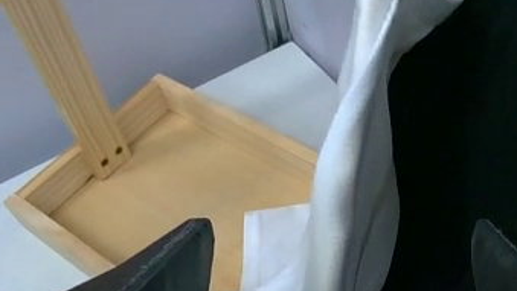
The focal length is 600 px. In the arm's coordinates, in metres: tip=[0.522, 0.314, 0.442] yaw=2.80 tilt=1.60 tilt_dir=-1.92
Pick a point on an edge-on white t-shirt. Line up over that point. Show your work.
Edge-on white t-shirt: pixel (357, 180)
Going straight down, the gripper lands at: (341, 246)
Offset right in the image ~ 0.004 m
Offset up in the image ~ 0.018 m
Image right, in the arm's axes = (cos(yaw), sin(yaw)) = (cos(2.80), sin(2.80)) = (-0.942, 0.335)
Image up, in the arm's axes = (-sin(yaw), cos(yaw)) = (-0.335, -0.942)
Move = offset right * image right + offset up * image up = 0.004 * (-0.942, 0.335) + 0.018 * (-0.335, -0.942) = (-0.010, -0.016) m
Goal = tip + move = (0.522, 0.314) + (-0.010, -0.016) = (0.512, 0.298) m
Distance to move = sqrt((-0.010)**2 + (-0.016)**2) = 0.019 m
Already lined up (within 0.02 m)? 0.019 < 0.02, so yes
